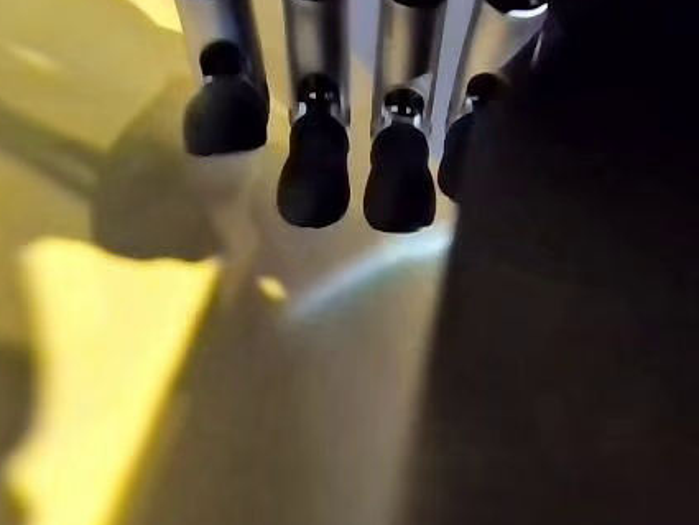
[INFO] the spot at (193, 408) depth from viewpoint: 7.0 cm.
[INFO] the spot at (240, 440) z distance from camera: 6.9 cm.
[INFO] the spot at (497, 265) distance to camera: 5.6 cm.
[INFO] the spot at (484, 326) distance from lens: 5.7 cm.
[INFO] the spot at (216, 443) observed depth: 6.9 cm.
